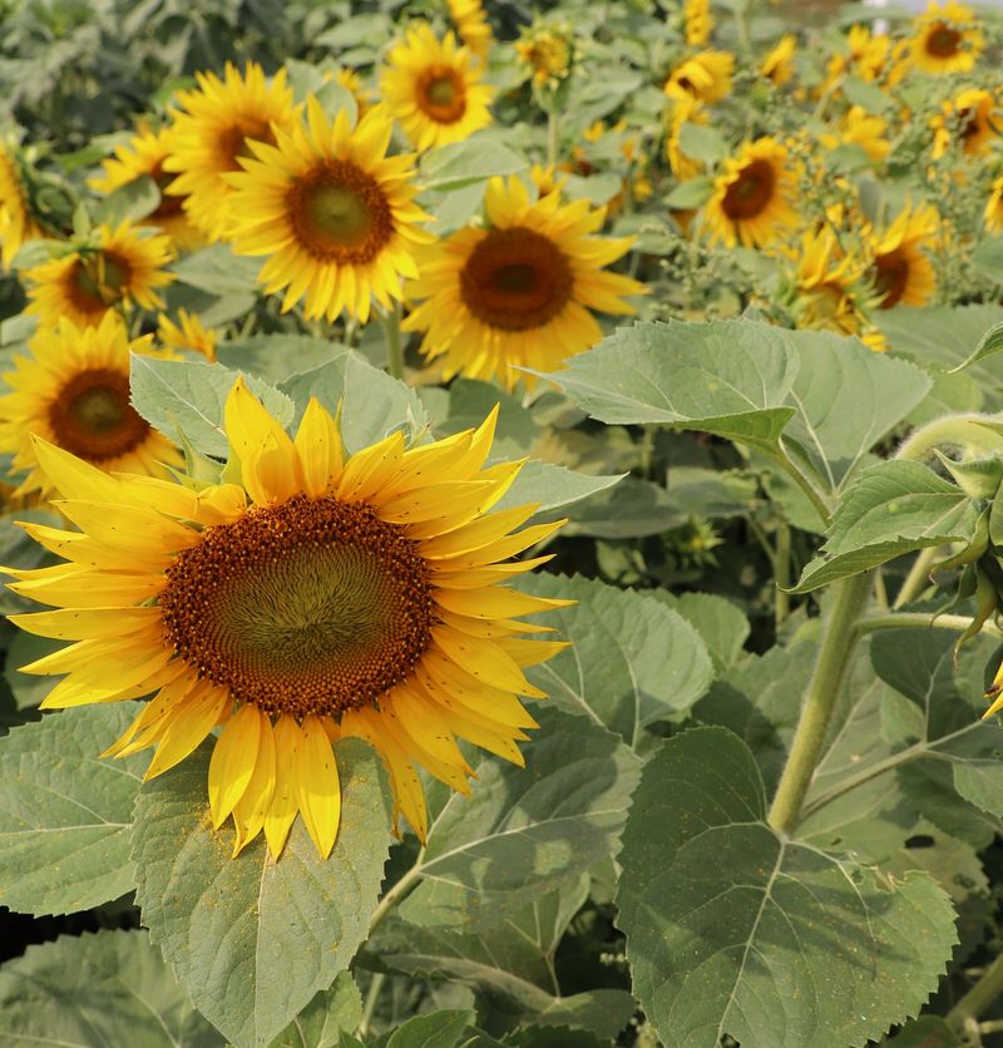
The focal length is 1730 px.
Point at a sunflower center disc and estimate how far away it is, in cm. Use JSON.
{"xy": [301, 606], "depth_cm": 70.3}
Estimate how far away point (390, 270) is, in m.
1.120
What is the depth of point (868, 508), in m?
0.645
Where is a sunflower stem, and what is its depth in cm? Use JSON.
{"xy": [821, 700], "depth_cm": 78.0}
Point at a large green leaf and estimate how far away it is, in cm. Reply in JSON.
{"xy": [525, 825], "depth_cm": 76.1}
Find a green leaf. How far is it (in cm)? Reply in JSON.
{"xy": [690, 379], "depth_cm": 75.7}
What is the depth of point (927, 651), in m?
0.864
